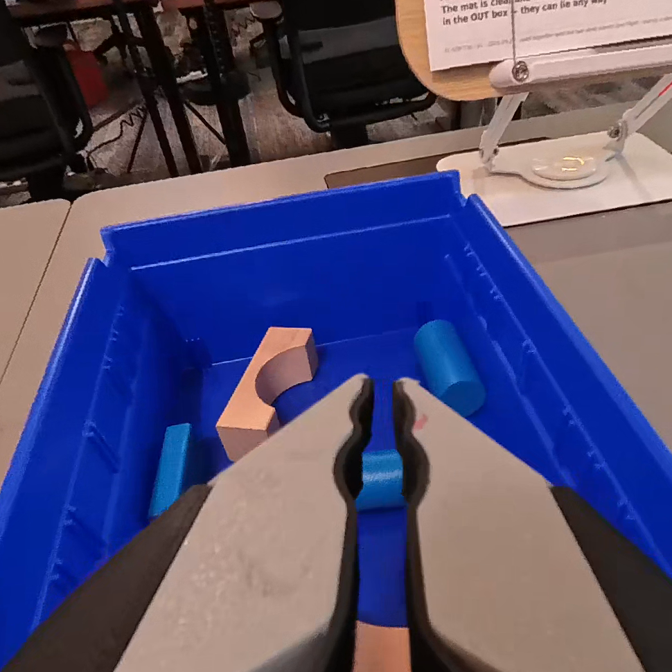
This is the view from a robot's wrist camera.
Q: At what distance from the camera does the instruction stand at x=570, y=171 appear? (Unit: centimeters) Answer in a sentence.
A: From the lens, the instruction stand at x=570, y=171 is about 55.2 cm away.
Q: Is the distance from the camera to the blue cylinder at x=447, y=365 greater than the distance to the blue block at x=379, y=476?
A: Yes
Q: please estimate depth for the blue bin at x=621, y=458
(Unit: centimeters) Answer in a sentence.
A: The blue bin at x=621, y=458 is at a depth of 17.9 cm.
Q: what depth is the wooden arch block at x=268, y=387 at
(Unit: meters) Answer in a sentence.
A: The z-distance from the camera to the wooden arch block at x=268, y=387 is 0.349 m.
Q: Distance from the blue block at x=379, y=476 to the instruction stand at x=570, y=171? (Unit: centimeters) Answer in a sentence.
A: Taking depth into account, the instruction stand at x=570, y=171 and the blue block at x=379, y=476 are 41.6 cm apart.
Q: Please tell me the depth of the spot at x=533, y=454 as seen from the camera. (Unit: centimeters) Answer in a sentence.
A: The range from the camera to the spot at x=533, y=454 is 24.9 cm.
